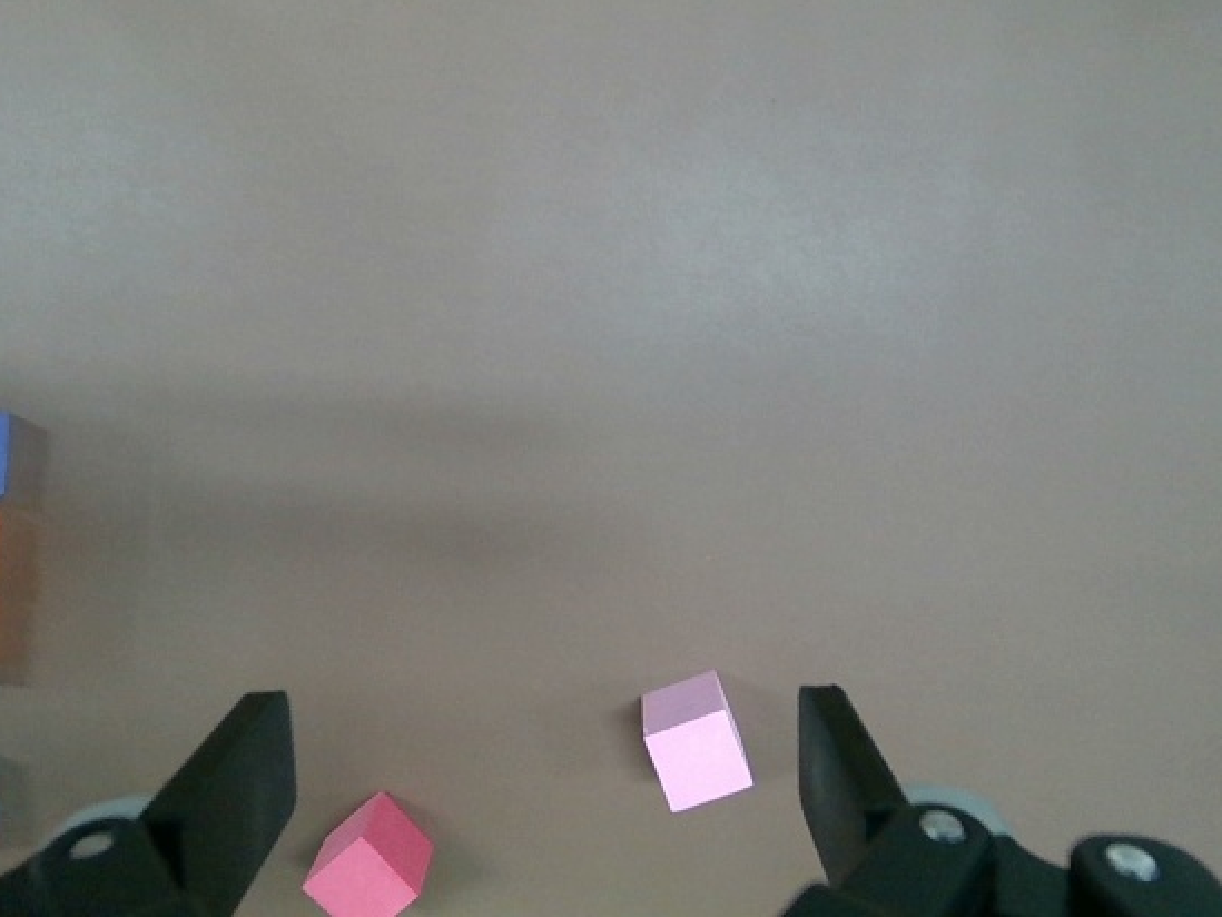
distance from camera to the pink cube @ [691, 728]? Around 59.1 centimetres.
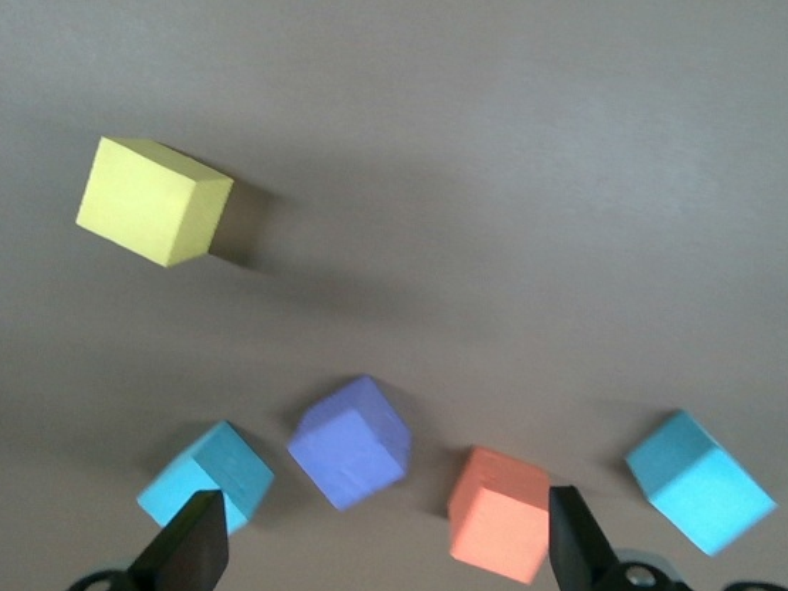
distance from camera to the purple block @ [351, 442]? Around 37.5 centimetres.
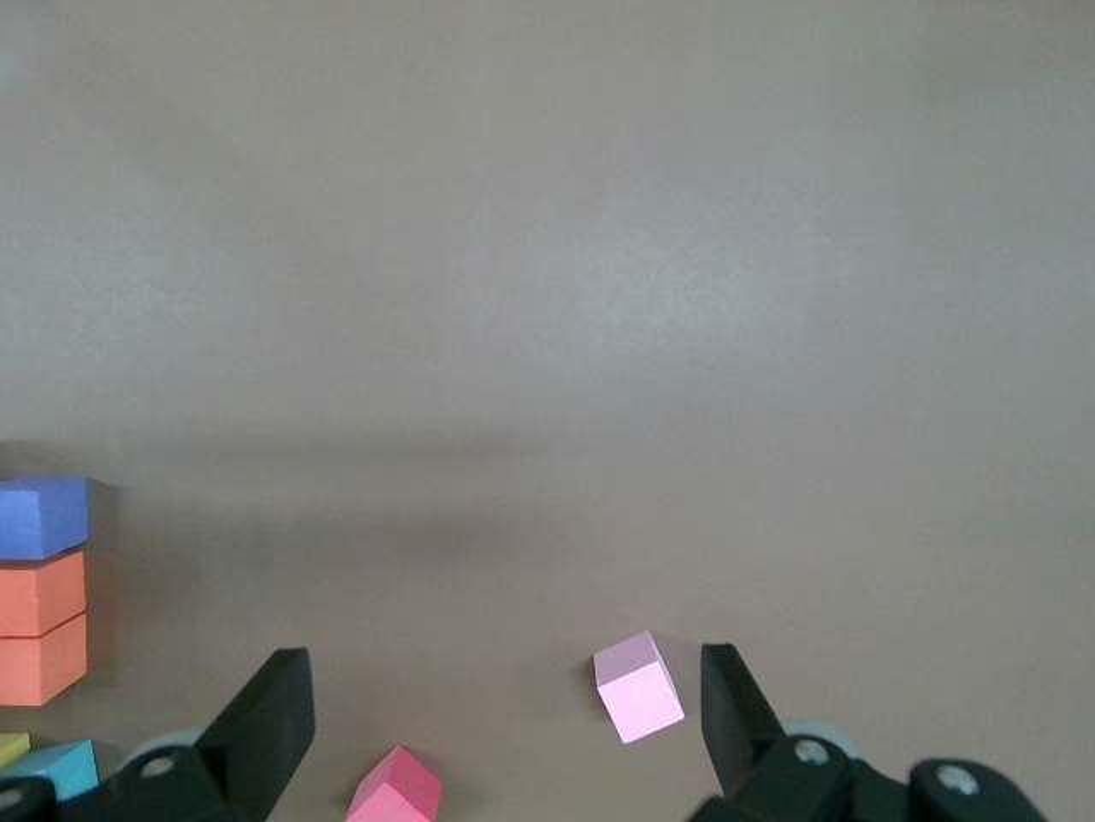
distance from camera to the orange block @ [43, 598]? Around 58.0 centimetres.
